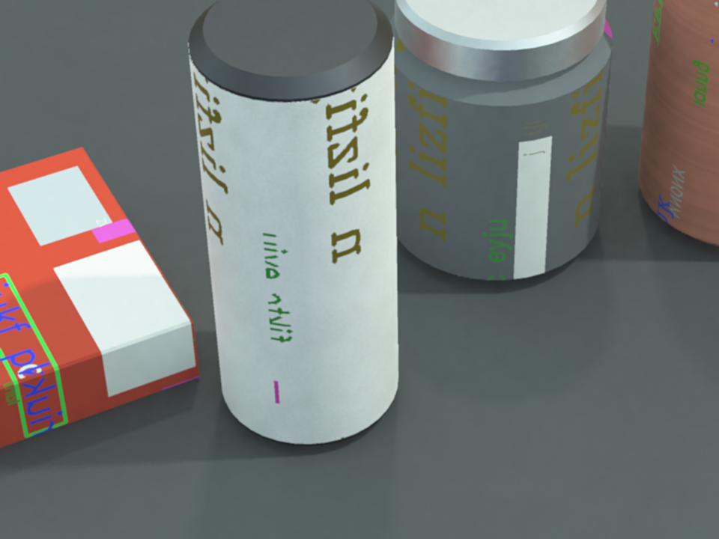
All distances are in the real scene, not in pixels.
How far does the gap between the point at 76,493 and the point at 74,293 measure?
6.4 centimetres

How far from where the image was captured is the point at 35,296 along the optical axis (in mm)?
594

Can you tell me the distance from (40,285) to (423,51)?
0.446 feet

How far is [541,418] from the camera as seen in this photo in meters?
0.58

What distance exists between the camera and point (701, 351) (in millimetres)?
604

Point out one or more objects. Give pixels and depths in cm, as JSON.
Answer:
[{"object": "can", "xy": [299, 211], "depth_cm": 51.3}]

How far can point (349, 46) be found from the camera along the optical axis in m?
0.50

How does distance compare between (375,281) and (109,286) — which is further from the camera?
(109,286)

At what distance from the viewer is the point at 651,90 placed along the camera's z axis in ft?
2.05

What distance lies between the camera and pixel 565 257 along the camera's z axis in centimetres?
62.6

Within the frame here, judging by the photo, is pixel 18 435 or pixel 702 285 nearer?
pixel 18 435

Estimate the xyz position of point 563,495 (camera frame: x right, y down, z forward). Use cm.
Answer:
(5.8, 6.5, 56.2)

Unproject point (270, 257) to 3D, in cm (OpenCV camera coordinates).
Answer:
(-2.4, -0.3, 52.5)

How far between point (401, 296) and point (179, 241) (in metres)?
0.08

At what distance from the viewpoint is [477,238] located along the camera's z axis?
61.1cm

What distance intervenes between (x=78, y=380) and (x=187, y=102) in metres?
0.16

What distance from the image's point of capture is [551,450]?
575mm

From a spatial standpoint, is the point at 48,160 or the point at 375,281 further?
the point at 48,160
